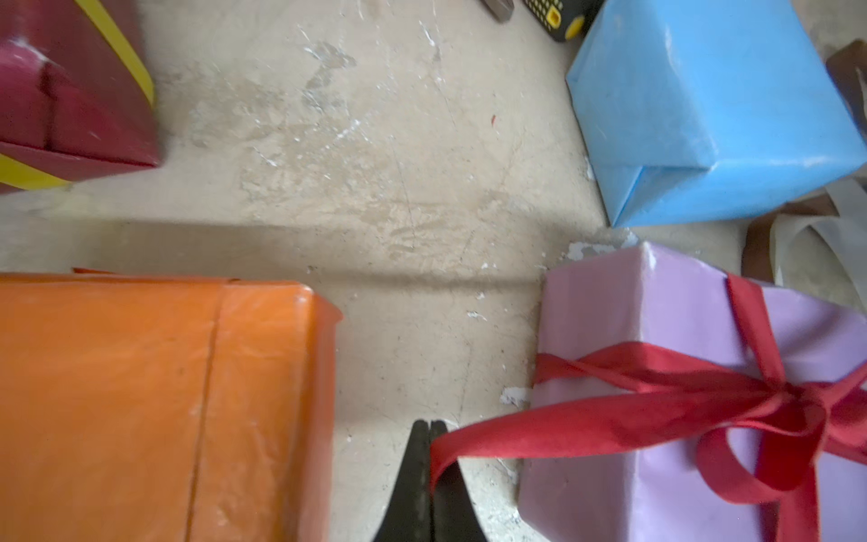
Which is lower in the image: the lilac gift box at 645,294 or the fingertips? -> The fingertips
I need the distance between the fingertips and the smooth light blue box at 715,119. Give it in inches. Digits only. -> 8
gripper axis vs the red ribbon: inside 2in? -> Nope
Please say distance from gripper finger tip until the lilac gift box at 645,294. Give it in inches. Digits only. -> 4
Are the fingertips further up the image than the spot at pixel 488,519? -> Yep
